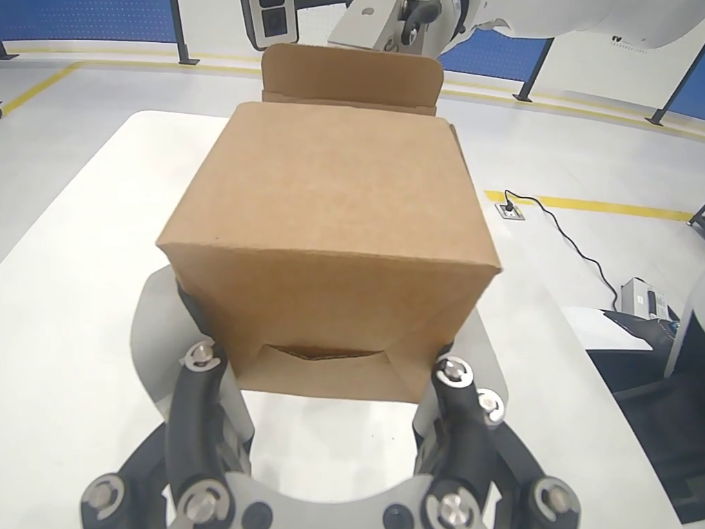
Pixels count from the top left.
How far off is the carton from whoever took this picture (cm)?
8.9 cm
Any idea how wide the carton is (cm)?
8.1 cm
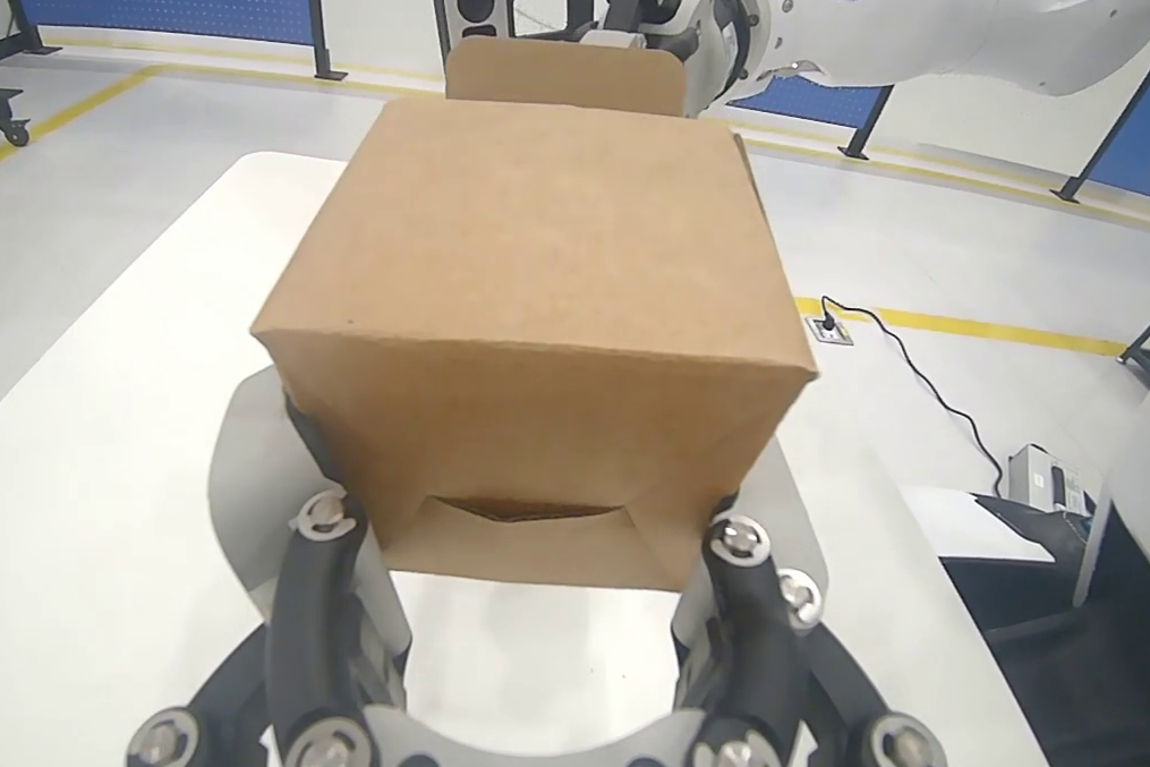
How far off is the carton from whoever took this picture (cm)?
8.2 cm
